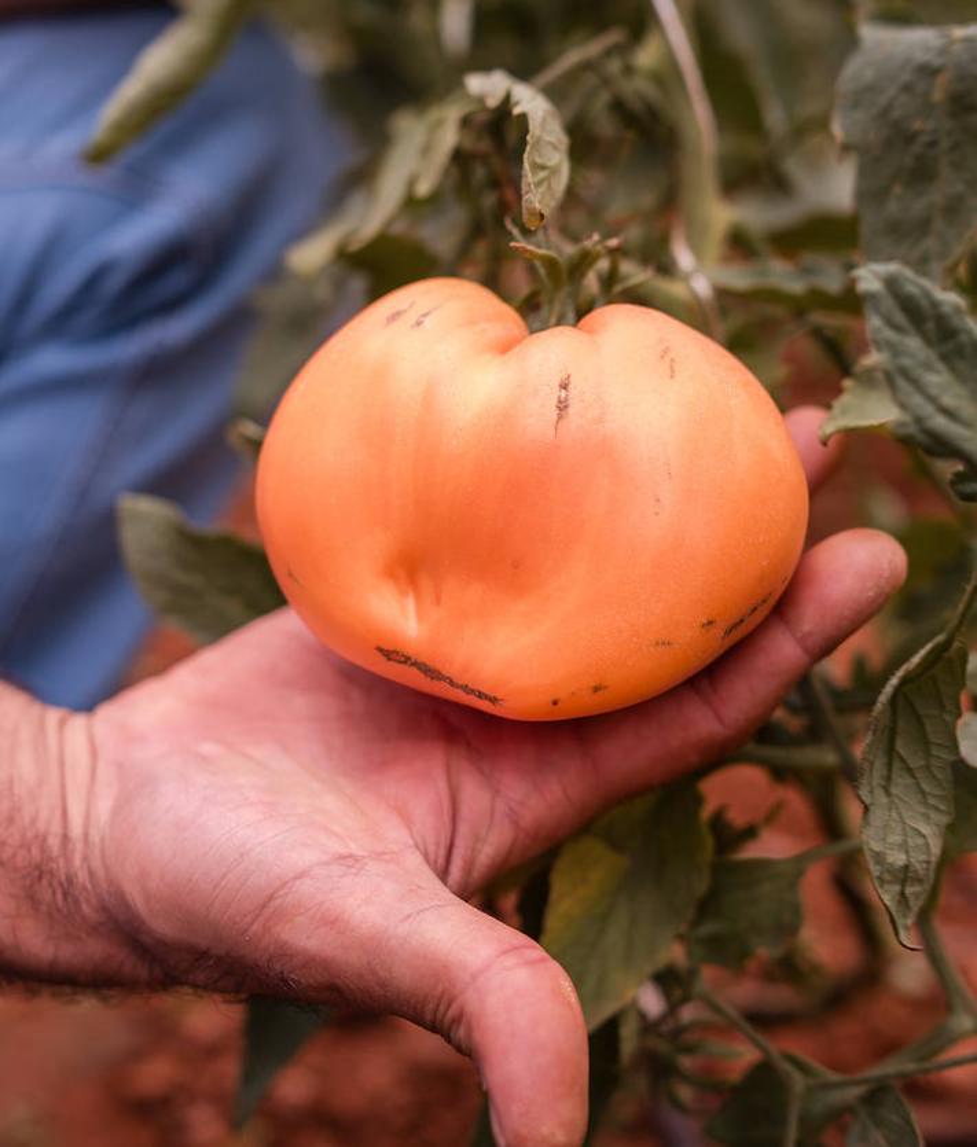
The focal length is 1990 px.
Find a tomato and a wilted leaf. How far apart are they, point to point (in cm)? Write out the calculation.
Tomato: pixel (529, 502), depth ≈ 37.9 cm
Wilted leaf: pixel (627, 894), depth ≈ 44.3 cm
Gap across the image ≈ 8.8 cm
Depth gap = 44.3 − 37.9 = 6.4 cm
Total distance = √(gap across the image² + depth gap²) = √(8.8² + 6.4²) = 10.9 cm
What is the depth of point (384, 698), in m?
0.457
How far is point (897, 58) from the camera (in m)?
0.442
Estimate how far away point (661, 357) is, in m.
0.388
